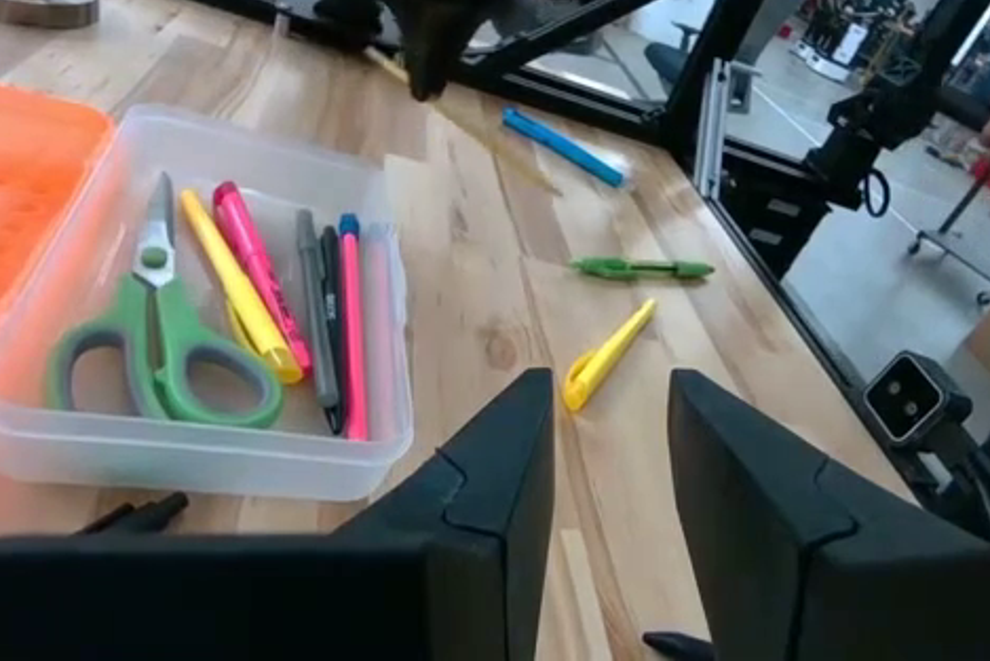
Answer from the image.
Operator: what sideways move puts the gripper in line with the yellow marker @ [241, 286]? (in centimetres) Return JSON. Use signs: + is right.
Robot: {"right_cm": -15.2}
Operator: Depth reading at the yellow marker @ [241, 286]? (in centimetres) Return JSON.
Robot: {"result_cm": 30.4}
